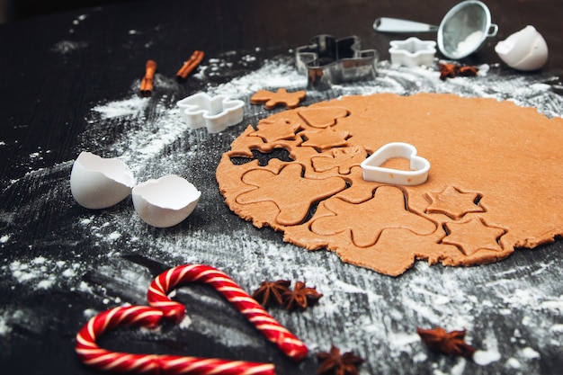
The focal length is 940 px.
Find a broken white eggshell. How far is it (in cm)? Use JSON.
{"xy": [165, 200], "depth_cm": 64.1}
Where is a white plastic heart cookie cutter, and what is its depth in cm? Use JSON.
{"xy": [396, 174], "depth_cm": 65.0}
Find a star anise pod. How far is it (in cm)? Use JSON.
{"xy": [446, 342], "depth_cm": 52.1}
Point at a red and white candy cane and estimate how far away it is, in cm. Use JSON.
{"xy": [231, 295], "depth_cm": 56.1}
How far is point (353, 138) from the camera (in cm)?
72.4
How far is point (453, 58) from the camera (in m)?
0.873
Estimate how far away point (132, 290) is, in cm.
58.1
